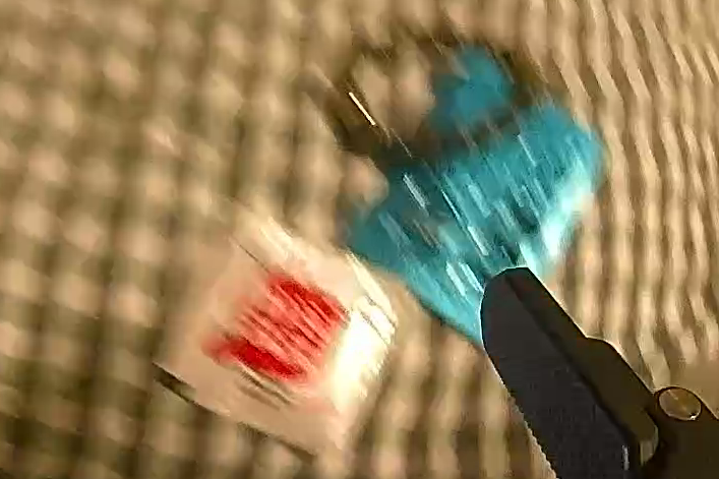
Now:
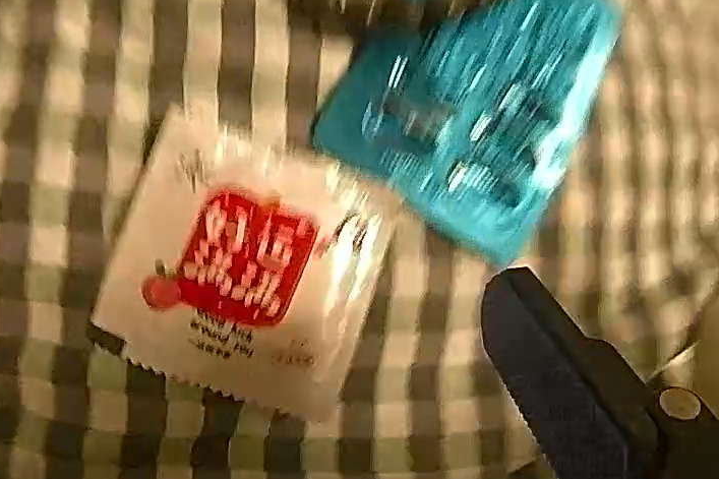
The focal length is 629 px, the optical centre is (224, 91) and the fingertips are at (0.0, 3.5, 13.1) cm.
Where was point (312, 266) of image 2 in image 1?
[339, 337]
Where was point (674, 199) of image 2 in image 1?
[639, 303]
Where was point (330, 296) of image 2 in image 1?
[352, 362]
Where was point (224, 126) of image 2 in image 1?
[281, 226]
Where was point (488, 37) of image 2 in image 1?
[494, 164]
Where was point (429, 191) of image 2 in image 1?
[435, 288]
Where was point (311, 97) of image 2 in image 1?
[352, 208]
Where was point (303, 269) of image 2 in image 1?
[332, 338]
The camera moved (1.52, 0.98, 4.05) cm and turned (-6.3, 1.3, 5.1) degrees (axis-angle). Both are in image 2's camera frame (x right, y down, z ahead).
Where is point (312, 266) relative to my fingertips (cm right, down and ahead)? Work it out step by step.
In image 1: (339, 337)
Lens distortion: too large to triangulate
Depth ≈ 14.1 cm
Right of the camera ≈ 2.1 cm
Down from the camera ≈ 4.1 cm
Offset = (right, down, depth) - fingertips = (2.1, 4.1, 14.1) - (0.0, 3.5, 13.1) = (2.1, 0.6, 1.0) cm
Would closing now pinch that exact spot? maybe
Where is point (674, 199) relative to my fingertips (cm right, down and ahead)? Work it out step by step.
In image 1: (639, 303)
Lens distortion: too large to triangulate
Depth ≈ 15.7 cm
Right of the camera ≈ 14.1 cm
Down from the camera ≈ 3.4 cm
Offset = (right, down, depth) - fingertips = (14.1, 3.4, 15.7) - (0.0, 3.5, 13.1) = (14.1, -0.1, 2.6) cm
Would closing now pinch that exact spot? no
